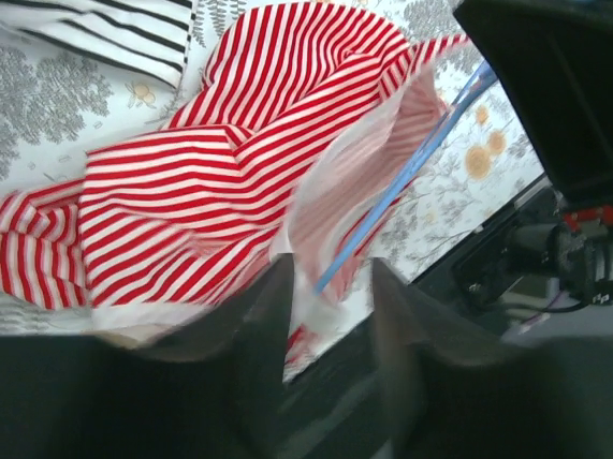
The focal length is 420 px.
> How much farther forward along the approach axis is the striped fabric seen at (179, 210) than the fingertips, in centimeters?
Estimated 9.3 cm.
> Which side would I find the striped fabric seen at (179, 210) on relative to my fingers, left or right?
Left.
